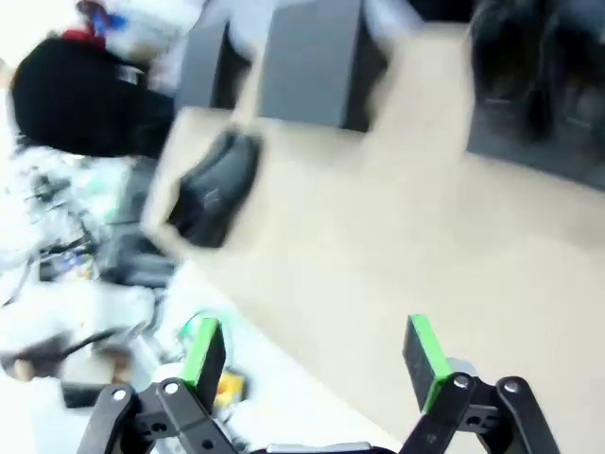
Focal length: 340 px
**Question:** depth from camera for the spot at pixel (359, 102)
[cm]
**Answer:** 47.5 centimeters.

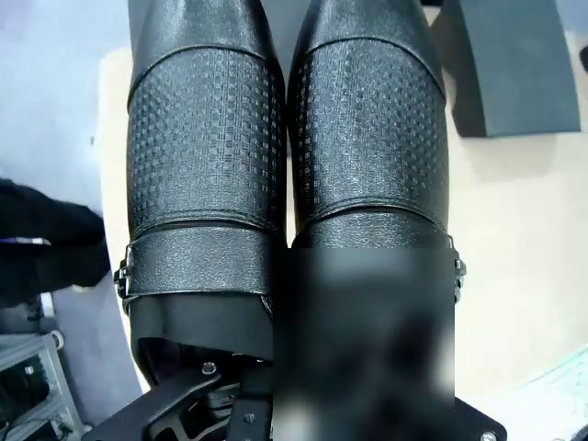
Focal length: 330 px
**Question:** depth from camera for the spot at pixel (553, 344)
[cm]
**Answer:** 39.9 centimeters.

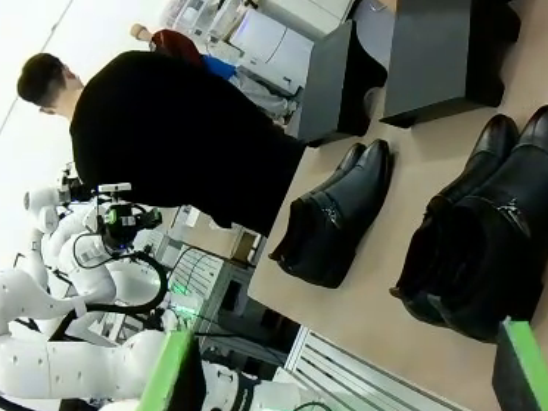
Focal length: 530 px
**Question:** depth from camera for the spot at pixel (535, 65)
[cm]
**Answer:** 63.3 centimeters.

